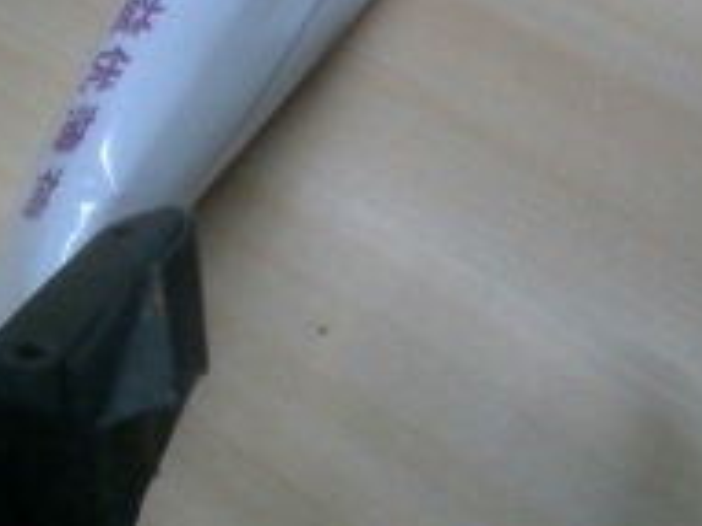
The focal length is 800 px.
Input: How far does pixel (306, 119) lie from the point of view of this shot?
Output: 14.7 cm
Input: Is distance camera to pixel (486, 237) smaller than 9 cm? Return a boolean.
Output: False
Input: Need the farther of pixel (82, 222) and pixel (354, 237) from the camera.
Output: Pixel (354, 237)
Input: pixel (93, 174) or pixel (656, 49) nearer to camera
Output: Pixel (93, 174)
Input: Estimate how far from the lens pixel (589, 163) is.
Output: 13.9 cm
